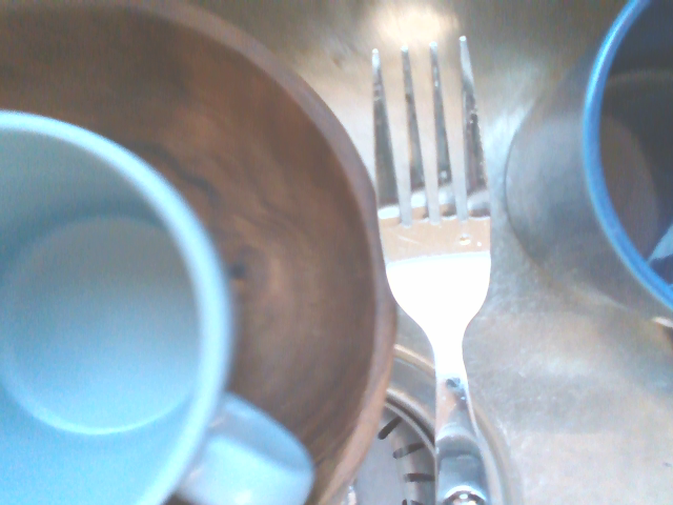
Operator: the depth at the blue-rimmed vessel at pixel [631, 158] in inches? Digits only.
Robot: 9.4
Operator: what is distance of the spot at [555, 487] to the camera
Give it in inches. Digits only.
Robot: 8.9
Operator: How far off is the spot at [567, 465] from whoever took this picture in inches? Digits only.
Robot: 9.0
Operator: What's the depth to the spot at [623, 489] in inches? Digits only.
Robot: 8.9
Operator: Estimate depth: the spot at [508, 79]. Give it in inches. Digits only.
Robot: 9.5
